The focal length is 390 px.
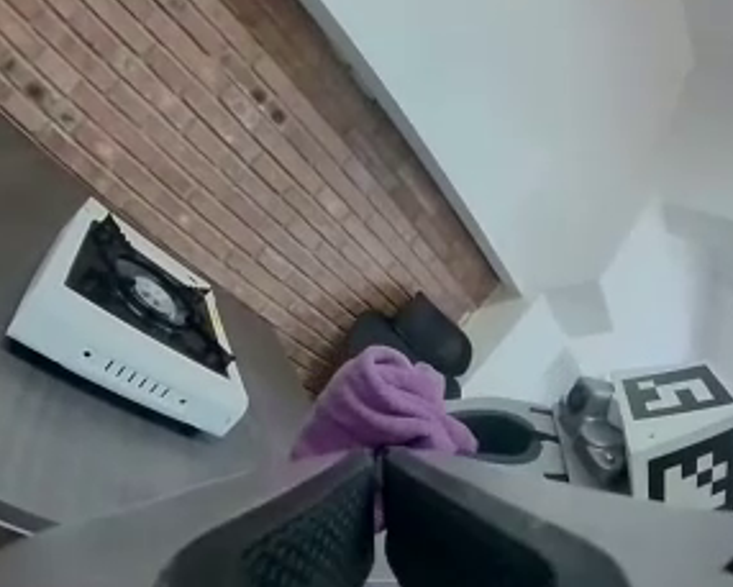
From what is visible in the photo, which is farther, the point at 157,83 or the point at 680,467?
the point at 157,83

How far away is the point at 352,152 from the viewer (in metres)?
1.06

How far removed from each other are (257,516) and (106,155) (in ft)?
3.23

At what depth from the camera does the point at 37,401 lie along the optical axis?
0.930 feet

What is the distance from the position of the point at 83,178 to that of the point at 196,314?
0.57 m

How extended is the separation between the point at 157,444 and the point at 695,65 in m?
2.69

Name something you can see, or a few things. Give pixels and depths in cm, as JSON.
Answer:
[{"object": "stove", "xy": [129, 324], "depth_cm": 37.0}]

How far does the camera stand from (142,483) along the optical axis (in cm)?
31.8

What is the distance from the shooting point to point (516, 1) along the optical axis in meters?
0.92

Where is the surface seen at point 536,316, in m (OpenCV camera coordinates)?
(0.678, 0.098, 1.474)

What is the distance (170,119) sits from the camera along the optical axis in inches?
31.84

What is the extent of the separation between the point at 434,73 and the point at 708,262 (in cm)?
297.6

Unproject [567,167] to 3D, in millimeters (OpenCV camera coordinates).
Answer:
(744, -455, 1286)

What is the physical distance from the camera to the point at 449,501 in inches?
3.21

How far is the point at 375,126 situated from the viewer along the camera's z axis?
3.462ft

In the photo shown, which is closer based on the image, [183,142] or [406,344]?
[183,142]

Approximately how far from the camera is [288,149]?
97.2cm

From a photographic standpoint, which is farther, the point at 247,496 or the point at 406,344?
the point at 406,344
